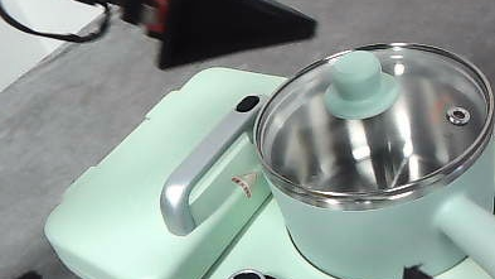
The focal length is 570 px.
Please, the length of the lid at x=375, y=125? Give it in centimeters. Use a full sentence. Along its longest axis, the lid at x=375, y=125 measures 15.4 cm.
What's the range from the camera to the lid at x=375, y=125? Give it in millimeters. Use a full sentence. From where the picture was taken, the lid at x=375, y=125 is about 363 mm away.
